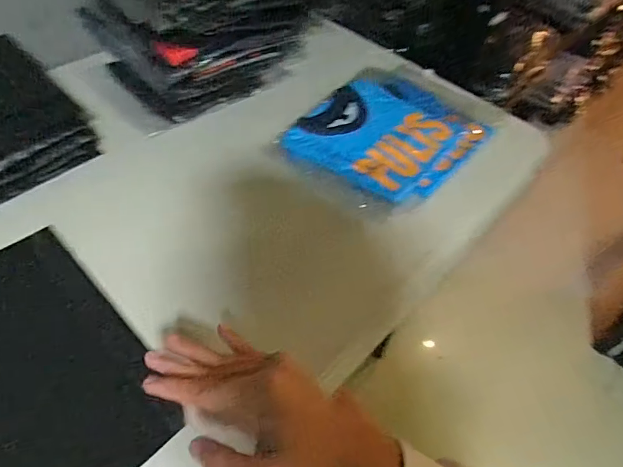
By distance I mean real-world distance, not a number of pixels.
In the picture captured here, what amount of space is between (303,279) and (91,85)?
1.412ft

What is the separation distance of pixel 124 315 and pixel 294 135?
305 mm

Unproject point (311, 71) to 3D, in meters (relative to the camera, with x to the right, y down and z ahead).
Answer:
(0.000, -0.252, 0.712)

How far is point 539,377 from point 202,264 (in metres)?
0.863

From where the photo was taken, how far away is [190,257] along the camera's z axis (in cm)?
50.0

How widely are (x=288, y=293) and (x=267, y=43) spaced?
403mm

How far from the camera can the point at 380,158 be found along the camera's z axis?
57.2 cm

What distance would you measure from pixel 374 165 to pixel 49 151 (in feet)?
1.257

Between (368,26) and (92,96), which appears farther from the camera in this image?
(368,26)

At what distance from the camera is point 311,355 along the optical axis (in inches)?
17.35

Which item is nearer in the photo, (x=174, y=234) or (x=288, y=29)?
(x=174, y=234)

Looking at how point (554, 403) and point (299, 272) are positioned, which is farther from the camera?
point (554, 403)

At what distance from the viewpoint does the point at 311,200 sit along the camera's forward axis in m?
0.532

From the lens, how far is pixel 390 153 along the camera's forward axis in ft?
1.895

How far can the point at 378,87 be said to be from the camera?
0.666 meters

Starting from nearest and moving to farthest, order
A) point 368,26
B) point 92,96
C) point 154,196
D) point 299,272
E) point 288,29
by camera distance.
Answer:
point 299,272, point 154,196, point 92,96, point 288,29, point 368,26

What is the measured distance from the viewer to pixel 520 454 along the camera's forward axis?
3.625 ft

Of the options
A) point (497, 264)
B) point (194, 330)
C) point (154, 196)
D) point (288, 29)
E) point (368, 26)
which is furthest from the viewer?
point (497, 264)

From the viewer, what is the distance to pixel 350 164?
0.564 m

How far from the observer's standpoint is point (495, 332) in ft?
3.607

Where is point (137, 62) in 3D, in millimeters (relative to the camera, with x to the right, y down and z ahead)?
(-223, -220, 588)

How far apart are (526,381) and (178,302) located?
0.907 metres

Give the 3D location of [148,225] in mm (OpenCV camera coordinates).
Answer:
(-184, -9, 520)
